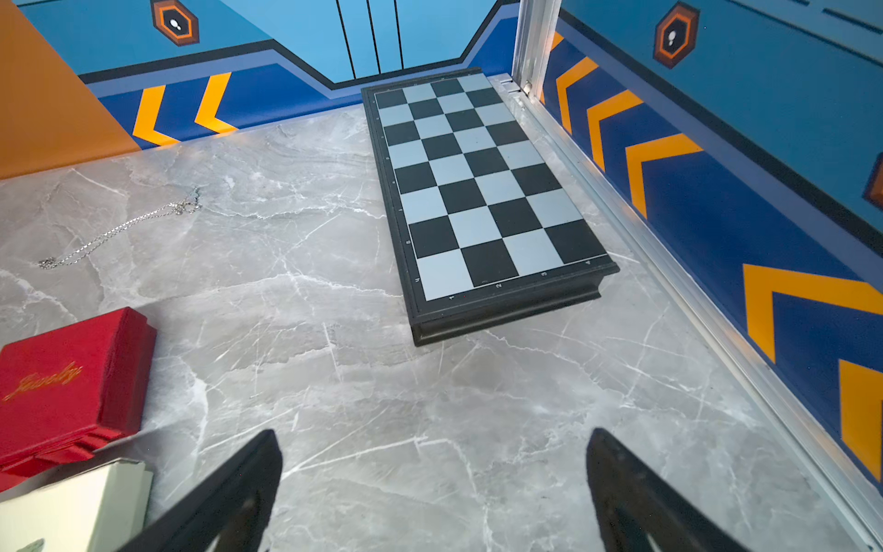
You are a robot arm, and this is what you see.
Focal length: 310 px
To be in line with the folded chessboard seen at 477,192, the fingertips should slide 4 centimeters right.
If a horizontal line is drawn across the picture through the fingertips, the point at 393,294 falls above it.
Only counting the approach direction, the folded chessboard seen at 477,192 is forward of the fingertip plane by 22 centimeters.
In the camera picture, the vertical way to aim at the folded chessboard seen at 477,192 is up.
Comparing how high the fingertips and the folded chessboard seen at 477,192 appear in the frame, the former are lower.
